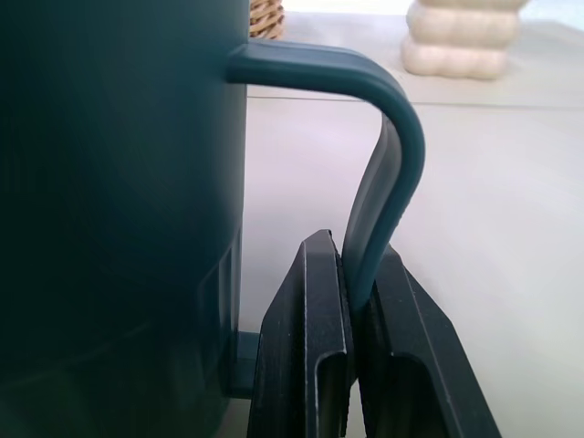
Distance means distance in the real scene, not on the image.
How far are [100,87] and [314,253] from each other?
4.8cm

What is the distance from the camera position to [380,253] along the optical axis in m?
0.063

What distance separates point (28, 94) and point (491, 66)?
375mm

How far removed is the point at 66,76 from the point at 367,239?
51 mm

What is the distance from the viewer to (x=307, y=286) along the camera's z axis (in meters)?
0.066

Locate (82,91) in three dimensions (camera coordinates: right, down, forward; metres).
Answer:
(-0.028, -0.017, 0.048)

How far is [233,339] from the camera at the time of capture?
0.287 feet

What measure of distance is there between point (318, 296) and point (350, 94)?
0.035 m

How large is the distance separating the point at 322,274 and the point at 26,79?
0.178 feet

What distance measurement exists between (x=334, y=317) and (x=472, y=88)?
331mm

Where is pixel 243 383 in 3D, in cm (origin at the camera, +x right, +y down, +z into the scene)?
(-1.1, 4.0, 8.7)

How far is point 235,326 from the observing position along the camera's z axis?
3.50 inches

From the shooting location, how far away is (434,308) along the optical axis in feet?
0.210

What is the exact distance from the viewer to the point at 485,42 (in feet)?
1.016

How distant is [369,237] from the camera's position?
0.207 feet

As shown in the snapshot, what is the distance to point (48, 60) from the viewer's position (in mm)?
45

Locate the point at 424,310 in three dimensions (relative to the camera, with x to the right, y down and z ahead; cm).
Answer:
(2.4, 1.6, 6.3)

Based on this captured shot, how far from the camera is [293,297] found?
0.067m
